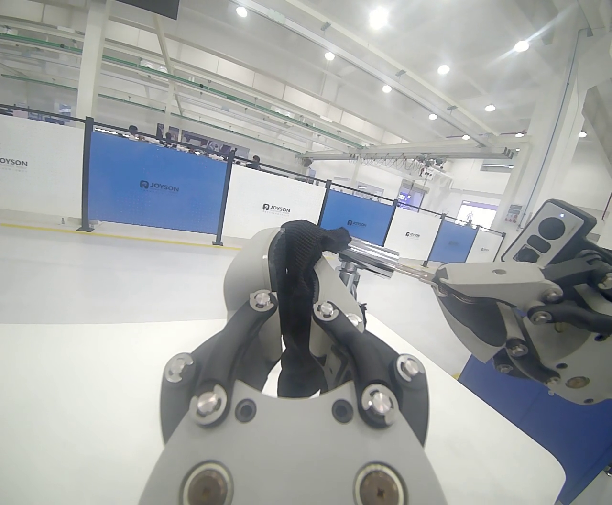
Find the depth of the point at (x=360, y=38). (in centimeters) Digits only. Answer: 357.3
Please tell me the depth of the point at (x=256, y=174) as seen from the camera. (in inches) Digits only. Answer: 117.3
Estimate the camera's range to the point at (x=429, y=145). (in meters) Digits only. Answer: 5.558
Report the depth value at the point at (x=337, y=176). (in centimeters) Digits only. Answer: 617.8
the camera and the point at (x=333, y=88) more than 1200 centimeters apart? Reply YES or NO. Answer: NO
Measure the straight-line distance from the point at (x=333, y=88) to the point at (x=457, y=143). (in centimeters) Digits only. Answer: 318.1
